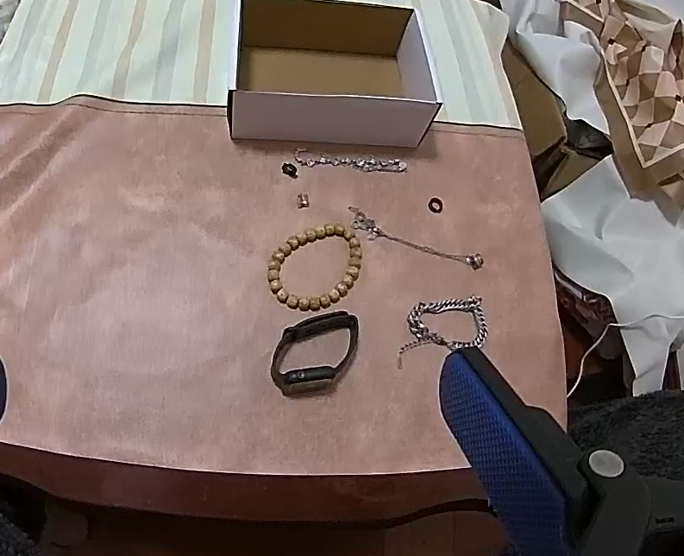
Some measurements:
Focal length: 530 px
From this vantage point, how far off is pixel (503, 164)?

I'd estimate 0.502 m.

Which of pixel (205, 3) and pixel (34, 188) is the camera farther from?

Pixel (205, 3).

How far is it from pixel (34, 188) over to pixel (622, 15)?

Roughly 1.072 m in a straight line.

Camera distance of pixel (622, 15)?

It's roughly 0.872 m from the lens.

